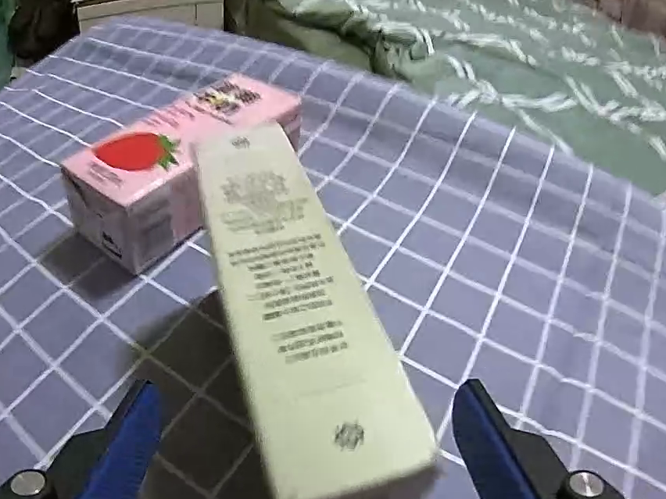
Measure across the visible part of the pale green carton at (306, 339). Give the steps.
True span ≈ 3.0 cm
Edges: (236, 362), (378, 317)
Apparent span = √((378 − 236)² + (362 − 317)²) = 149 px
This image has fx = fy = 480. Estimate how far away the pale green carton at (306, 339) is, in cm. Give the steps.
Distance from the camera = focal length × true span / apparent span = 480 × 3.0 / 149 = 9.7 cm
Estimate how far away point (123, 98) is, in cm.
31.8
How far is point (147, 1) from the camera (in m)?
1.56
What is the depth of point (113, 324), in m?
0.18
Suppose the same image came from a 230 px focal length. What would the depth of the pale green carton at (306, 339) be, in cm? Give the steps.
Distance from the camera = focal length × true span / apparent span = 230 × 3.0 / 149 = 4.6 cm
